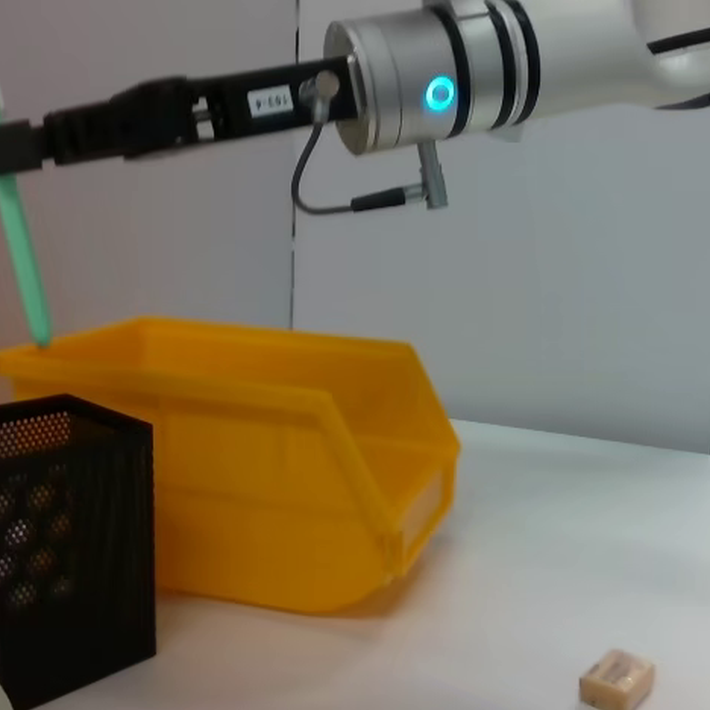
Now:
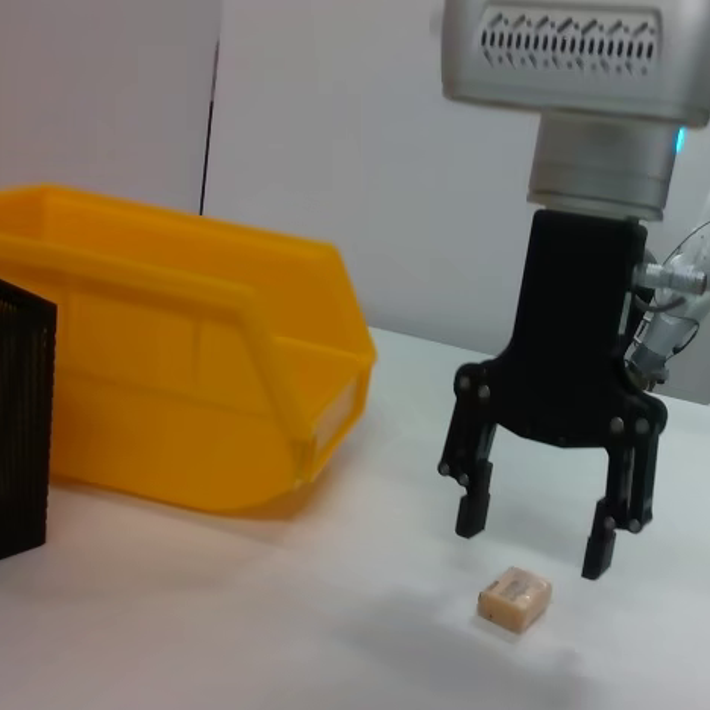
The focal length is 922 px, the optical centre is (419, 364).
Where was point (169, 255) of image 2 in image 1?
[257, 370]
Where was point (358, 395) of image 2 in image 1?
[445, 486]
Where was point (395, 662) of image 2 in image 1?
out of view
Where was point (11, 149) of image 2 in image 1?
[112, 289]
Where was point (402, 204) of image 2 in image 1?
[480, 298]
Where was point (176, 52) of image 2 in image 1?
[256, 184]
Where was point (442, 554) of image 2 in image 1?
[539, 641]
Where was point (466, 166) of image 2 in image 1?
[538, 255]
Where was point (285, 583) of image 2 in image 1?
[384, 678]
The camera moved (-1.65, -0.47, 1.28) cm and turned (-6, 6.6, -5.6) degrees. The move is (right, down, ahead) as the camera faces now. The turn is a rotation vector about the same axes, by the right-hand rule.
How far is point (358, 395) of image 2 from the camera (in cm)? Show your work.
In image 1: (445, 486)
Lens distortion: small
Without the rotation = (445, 486) rotated by (6, -6.6, 5.6) degrees = (332, 386)
Parallax in x = 332 - 358 = -26 px
Pixels from centre = 332 - 419 = -87 px
Depth = (focal length * move right - pixels from centre * move ahead) / parallax = (922 * (-1.65) - (-87) * 1.28) / (-26) = (-1521.3 - (-111.36)) / (-26) = -1409.94 / (-26) = 54.2 cm
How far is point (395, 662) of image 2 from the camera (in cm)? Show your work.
In image 1: out of view, so can't triangulate
Depth ~ 37.0 cm
